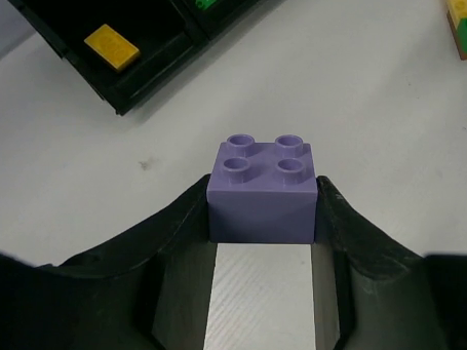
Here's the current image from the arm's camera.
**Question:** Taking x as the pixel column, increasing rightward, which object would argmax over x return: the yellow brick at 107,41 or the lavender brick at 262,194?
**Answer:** The lavender brick

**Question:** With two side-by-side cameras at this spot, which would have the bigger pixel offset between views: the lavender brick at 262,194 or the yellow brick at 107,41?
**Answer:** The lavender brick

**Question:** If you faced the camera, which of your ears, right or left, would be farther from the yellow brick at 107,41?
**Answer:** Left

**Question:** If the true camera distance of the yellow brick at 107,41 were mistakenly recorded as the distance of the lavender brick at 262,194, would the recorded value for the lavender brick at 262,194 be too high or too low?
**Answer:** Too high

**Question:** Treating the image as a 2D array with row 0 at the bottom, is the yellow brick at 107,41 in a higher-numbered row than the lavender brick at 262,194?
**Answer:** Yes

